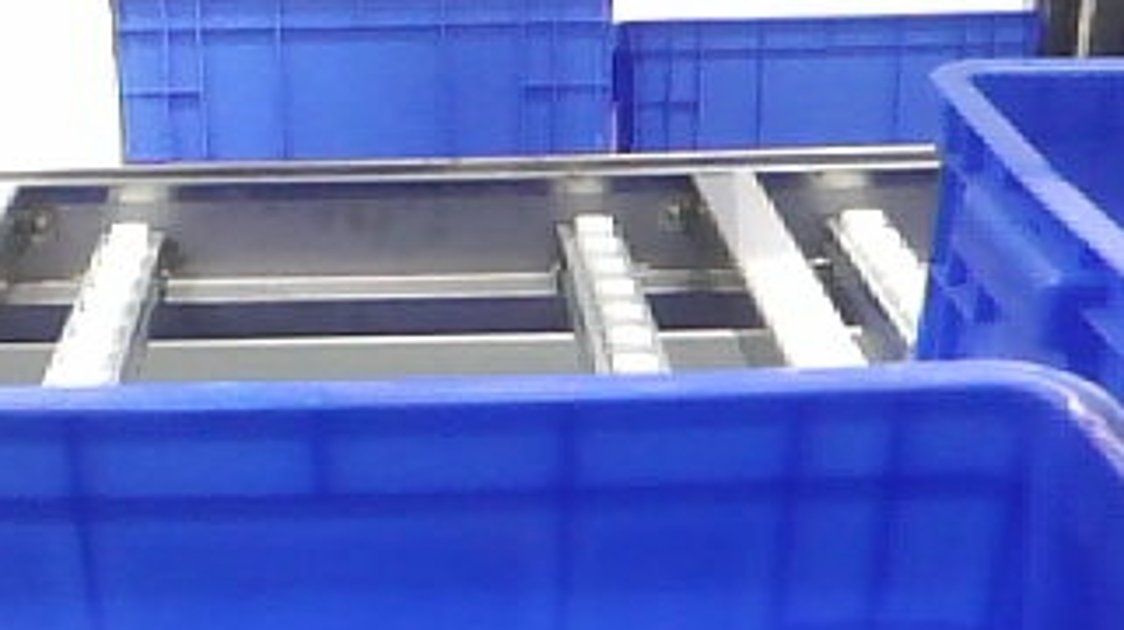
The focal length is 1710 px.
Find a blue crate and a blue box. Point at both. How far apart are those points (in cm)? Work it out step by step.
Blue crate: pixel (386, 71), depth ≈ 136.7 cm
Blue box: pixel (793, 78), depth ≈ 164.5 cm
Offset in the image plane ≈ 39.0 cm
Depth offset = 164.5 - 136.7 = 27.8 cm
Distance = √(offset in the image plane² + depth offset²) = √(39.0² + 27.8²) = 47.9 cm
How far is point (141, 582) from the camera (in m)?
0.492
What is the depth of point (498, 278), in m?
1.107
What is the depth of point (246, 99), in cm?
136.8
